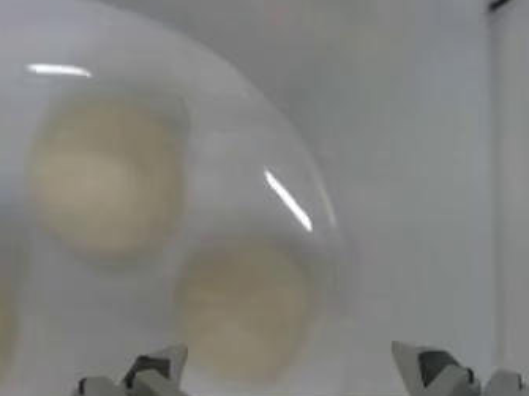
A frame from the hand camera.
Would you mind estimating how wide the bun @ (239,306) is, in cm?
8.4 cm.
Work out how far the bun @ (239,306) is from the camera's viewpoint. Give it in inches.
12.2 in.
